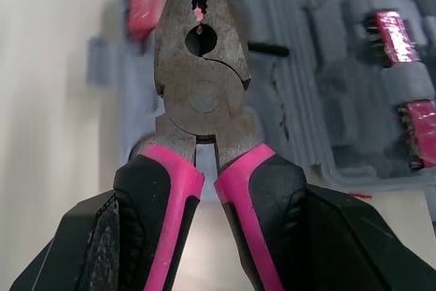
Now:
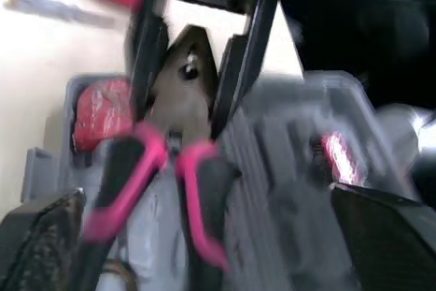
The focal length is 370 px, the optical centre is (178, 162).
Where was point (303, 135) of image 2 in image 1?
[357, 12]
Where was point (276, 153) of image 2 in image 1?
[327, 32]
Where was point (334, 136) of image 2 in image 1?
[392, 10]
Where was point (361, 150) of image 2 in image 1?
[422, 24]
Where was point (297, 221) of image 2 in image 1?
[344, 97]
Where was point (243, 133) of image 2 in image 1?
[292, 13]
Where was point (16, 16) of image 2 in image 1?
out of view
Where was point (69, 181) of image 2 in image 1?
[126, 67]
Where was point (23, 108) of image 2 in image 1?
[78, 3]
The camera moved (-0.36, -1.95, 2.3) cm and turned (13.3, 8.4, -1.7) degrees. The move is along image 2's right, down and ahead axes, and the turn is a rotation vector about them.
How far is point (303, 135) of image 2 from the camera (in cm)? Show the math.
Match in image 1: (357, 12)
Lens distortion: small
Corrected for the turn = (357, 12) rotated by (-13.3, -8.4, 1.7) degrees = (288, 114)
Shift in y = 114 − 135 = -21 px
Pixels from centre = 114 − 162 = -48 px
Depth = (focal length × move down − pixels from centre × move ahead) ÷ shift = (370 × (-1.95) − (-48) × 2.3) ÷ (-21) = (-721.5 − (-110.4)) ÷ (-21) = -611.1 ÷ (-21) = 29.1 cm
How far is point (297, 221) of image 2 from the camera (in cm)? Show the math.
Match in image 1: (344, 97)
Lens distortion: small
Corrected for the turn = (344, 97) rotated by (-13.3, -8.4, 1.7) degrees = (281, 189)
Shift in y = 189 − 221 = -32 px
Pixels from centre = 189 − 162 = 27 px
Depth = (focal length × move down − pixels from centre × move ahead) ÷ shift = (370 × (-1.95) − 27 × 2.3) ÷ (-32) = (-721.5 − 62.1) ÷ (-32) = -783.6 ÷ (-32) = 24.5 cm
